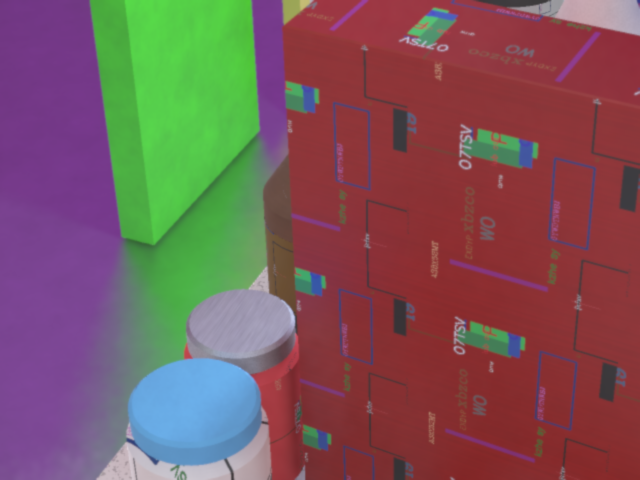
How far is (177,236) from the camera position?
84.68 inches

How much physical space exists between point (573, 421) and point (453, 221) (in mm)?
111

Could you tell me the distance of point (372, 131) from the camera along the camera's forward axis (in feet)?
2.06

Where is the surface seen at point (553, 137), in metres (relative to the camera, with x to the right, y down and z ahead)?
(0.094, -0.041, 0.583)

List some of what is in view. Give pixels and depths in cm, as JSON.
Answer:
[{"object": "jar", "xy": [198, 424], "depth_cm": 67.0}]

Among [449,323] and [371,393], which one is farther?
[371,393]

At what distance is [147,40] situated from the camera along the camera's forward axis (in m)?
1.98

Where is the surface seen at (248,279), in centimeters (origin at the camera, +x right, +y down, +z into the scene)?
(-10.2, 5.6, 205.9)

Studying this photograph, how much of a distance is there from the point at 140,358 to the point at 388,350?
4.147 feet

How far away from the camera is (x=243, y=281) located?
205.6 cm

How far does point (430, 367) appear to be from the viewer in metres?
0.69

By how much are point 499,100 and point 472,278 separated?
94 millimetres

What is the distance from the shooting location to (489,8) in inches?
24.70

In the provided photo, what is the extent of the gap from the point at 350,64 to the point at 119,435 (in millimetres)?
1260

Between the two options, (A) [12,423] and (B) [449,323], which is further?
(A) [12,423]

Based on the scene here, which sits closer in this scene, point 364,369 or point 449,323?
point 449,323

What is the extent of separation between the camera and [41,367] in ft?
6.29

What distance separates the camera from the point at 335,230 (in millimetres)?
670
